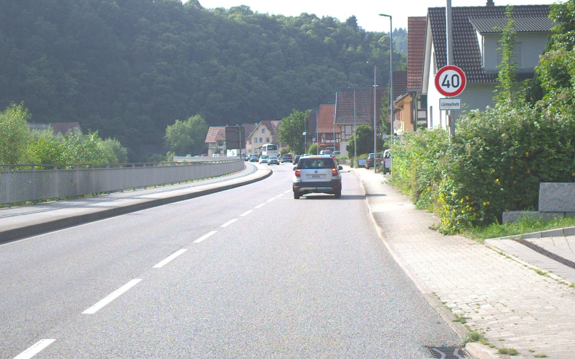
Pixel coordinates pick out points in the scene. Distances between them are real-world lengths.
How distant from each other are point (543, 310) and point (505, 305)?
450mm

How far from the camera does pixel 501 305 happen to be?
10.5 m

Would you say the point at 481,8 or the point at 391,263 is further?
the point at 481,8

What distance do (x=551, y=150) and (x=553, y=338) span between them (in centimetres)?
1095

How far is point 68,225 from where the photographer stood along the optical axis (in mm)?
23302

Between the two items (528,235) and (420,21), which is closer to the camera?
(528,235)

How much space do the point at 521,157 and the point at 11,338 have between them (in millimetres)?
12217

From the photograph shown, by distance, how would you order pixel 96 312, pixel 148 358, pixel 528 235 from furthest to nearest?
1. pixel 528 235
2. pixel 96 312
3. pixel 148 358

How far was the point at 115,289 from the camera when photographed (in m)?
12.3

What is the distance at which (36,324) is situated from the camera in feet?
31.8

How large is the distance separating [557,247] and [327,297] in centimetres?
557

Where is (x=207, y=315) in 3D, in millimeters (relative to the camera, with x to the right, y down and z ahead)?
(-776, 1320, 10215)

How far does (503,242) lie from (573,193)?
1.99m

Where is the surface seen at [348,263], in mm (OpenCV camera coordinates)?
(899, 1224, 15443)

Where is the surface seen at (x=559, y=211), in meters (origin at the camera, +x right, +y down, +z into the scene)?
(4.75, 0.55, 18.33)

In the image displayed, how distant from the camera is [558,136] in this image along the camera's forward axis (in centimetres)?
1907

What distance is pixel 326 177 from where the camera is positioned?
38.1 meters

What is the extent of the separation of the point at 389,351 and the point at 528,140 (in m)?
11.4

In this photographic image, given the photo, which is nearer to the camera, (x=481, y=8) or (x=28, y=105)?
(x=28, y=105)

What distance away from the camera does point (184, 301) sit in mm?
11260

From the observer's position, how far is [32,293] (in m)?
12.0

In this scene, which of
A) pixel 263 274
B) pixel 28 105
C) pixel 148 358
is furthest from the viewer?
pixel 28 105

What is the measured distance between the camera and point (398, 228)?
21229mm
